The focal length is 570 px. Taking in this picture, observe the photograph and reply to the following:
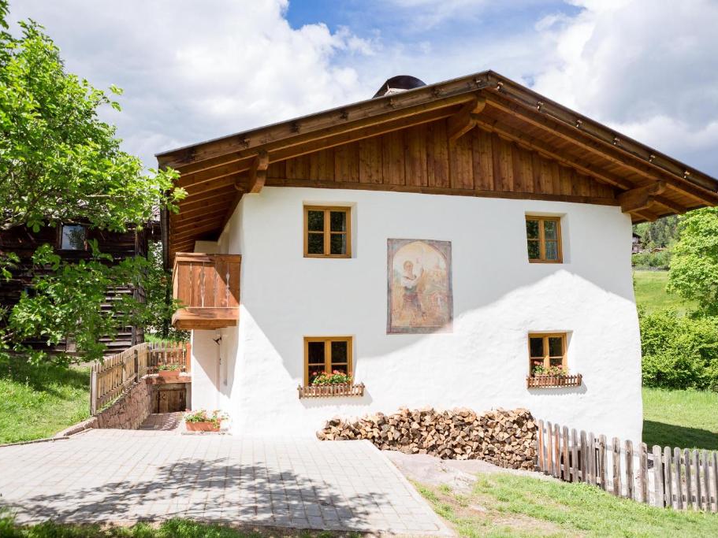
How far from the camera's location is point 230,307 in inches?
410

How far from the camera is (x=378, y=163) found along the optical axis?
11.1 m

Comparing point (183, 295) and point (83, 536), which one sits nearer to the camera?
point (83, 536)

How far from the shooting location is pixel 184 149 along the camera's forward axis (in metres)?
8.78

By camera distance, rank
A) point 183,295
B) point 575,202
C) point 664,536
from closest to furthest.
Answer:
point 664,536
point 183,295
point 575,202

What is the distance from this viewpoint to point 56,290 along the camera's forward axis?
4.86 metres

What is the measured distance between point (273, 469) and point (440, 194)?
613 centimetres

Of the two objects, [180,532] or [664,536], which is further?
[664,536]

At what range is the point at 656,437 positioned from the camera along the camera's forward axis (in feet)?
48.5

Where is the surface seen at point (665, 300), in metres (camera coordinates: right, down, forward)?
(30.20, 3.10, 55.30)

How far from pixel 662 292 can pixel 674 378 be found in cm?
3999

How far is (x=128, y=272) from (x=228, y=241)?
8090 mm

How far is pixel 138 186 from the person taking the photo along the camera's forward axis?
231 inches

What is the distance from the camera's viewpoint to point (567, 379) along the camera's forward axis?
11574 millimetres

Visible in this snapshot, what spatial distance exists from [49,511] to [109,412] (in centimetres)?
681

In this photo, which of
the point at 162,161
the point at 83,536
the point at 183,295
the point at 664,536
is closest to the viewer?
the point at 83,536

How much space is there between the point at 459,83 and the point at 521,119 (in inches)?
61.9

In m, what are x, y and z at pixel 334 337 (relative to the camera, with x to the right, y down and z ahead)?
(-0.45, 1.28, 10.59)

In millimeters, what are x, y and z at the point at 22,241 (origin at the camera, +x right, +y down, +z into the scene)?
(-12688, -1044, 21702)

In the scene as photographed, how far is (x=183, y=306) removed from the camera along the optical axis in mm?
5703

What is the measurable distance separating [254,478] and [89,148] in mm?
4556

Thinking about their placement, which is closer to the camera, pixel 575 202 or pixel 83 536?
pixel 83 536

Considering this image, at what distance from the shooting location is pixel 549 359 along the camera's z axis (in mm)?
11807
